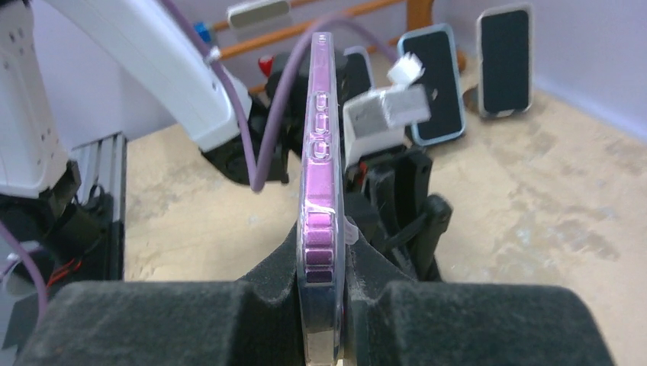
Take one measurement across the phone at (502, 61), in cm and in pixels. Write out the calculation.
Real size ~ 7.5 cm
Edge pixels: (479, 61), (531, 61)
Size in pixels = 531 - 479 = 52 px
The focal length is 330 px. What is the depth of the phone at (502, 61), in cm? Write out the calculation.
Depth = focal length * real size / size in pixels = 330 * 7.5 / 52 = 47.6 cm
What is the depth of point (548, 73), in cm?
57.0
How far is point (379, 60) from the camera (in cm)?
71.5
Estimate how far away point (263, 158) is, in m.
0.286
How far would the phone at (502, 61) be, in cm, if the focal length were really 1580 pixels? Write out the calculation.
Depth = focal length * real size / size in pixels = 1580 * 7.5 / 52 = 227.9 cm
